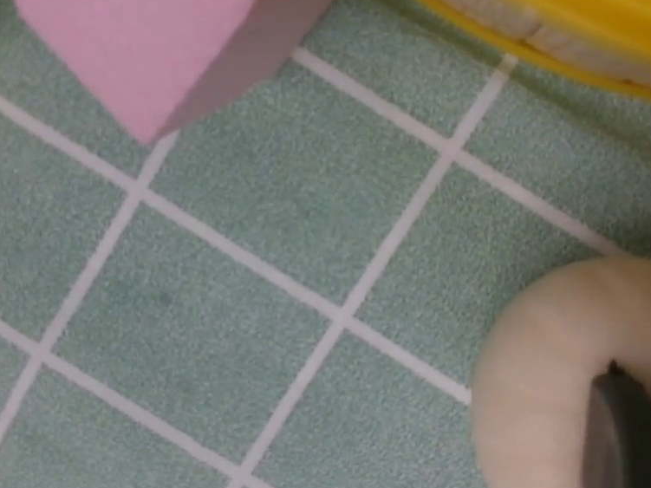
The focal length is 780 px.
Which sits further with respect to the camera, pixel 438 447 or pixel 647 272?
pixel 438 447

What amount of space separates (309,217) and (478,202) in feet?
0.11

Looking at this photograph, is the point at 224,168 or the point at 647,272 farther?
the point at 224,168

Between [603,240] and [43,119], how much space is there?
0.12m

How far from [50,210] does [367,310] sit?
70 millimetres

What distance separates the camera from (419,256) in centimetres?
15.7

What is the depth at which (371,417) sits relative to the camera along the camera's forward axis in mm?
163

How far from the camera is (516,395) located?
12.9 centimetres

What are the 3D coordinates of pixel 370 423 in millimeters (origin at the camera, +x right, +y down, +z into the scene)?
(9, 37, 163)

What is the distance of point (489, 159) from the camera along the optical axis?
0.496ft

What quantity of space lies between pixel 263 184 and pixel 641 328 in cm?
7.7

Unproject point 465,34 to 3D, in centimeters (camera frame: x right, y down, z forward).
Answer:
(2.6, -3.9, 14.6)

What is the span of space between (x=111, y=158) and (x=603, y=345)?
0.10 metres

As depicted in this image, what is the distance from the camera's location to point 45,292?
172mm

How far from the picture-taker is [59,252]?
17.0 centimetres

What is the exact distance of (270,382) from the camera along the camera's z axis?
165mm

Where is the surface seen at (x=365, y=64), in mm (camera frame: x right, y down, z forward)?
(8, -35, 153)

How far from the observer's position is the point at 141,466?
0.17 meters

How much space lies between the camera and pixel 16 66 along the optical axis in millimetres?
166

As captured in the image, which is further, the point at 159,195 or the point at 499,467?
the point at 159,195

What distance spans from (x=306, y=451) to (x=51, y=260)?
0.222 ft
